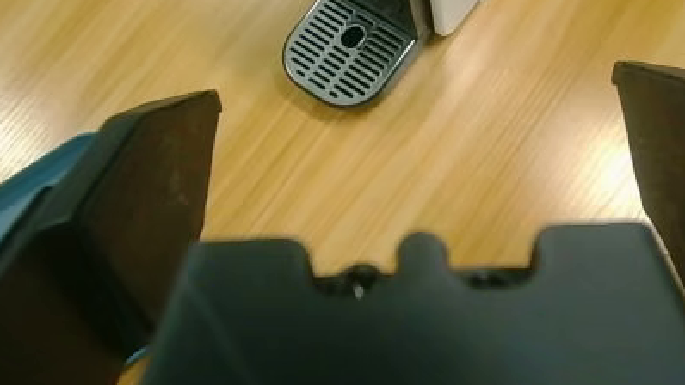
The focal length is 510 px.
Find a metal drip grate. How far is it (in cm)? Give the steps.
Location: (345, 52)
Opposite edges: (318, 98), (369, 12)
Apparent span = sqrt((369 - 318)^2 + (98 - 12)^2) = 100 px
Real span: about 7.4 cm
Distance from the camera = focal length * real span / apparent span = 510 * 7.4 / 100 = 37.7 cm
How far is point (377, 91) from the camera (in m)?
0.359
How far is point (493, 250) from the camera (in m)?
0.341
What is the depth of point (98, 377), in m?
0.080
